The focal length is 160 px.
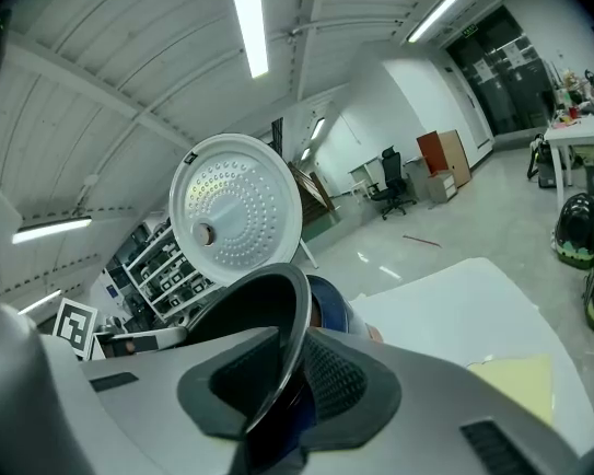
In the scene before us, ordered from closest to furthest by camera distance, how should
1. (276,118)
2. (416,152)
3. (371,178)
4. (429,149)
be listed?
(429,149) < (416,152) < (276,118) < (371,178)

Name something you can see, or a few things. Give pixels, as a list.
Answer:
- yellow sheet [514, 384]

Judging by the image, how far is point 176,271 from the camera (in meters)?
2.613

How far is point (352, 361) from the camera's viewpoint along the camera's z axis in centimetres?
6.2

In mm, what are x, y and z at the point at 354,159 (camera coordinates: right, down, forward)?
(1460, -1980, 3856)

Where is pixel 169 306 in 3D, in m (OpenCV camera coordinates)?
(-2.645, 1.415, 2.717)

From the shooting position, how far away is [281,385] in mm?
84

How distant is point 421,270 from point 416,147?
2277mm

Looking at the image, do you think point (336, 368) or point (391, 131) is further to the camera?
point (391, 131)

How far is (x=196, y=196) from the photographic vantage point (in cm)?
27.1

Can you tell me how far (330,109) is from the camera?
3559 millimetres

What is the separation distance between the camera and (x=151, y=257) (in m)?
2.703

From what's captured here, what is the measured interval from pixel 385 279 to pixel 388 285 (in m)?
0.097

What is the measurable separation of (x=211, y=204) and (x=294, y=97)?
341.1cm

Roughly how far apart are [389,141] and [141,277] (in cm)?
563.2

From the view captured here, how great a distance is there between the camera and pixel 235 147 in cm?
22.7

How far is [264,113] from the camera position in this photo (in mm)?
2575

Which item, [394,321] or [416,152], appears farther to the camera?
[416,152]
